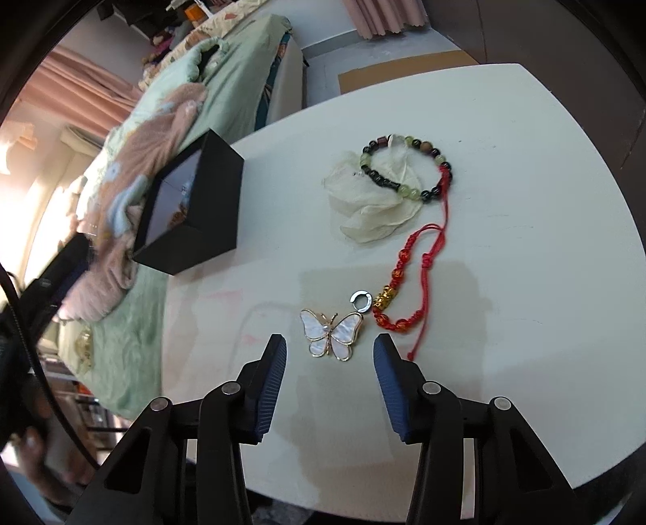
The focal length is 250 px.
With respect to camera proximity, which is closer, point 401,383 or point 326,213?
point 401,383

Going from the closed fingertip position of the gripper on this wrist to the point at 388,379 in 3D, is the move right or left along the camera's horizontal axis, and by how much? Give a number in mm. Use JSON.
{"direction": "right", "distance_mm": 22}

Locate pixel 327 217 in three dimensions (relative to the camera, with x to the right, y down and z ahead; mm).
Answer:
(1, -43, 173)

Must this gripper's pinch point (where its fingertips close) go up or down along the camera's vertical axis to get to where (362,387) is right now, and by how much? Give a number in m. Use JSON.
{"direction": "down", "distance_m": 0.026}

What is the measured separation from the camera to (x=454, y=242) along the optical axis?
5.13 inches

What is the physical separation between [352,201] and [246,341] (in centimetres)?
12.3

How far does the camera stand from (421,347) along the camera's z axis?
0.124m

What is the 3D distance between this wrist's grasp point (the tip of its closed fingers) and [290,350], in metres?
0.039

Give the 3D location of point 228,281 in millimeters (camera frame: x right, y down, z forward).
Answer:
(-82, 3, 198)

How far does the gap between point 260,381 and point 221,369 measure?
0.121 meters

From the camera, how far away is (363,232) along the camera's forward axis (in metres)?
0.145

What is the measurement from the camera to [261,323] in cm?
17.2

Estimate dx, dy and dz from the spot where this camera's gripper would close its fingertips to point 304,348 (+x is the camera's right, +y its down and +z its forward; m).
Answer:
(-0.015, 0.008, 0.024)

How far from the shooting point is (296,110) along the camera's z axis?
2.431ft

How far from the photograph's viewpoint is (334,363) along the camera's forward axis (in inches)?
5.61

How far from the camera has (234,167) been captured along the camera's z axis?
0.222 metres

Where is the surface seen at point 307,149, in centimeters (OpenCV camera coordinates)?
(-1.8, -11.6, 20.4)

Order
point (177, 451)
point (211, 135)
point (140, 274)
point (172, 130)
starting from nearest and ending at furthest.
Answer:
point (177, 451) < point (211, 135) < point (140, 274) < point (172, 130)

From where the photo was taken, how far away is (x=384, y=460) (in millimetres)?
112

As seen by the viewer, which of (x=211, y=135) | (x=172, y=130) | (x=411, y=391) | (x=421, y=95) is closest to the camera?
(x=411, y=391)

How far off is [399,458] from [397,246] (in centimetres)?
12.6

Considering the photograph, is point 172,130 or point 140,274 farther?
point 172,130

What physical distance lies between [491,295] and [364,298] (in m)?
0.074

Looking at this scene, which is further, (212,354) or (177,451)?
(212,354)

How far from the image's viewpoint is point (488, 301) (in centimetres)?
11.4

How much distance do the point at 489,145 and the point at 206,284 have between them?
26.0 centimetres
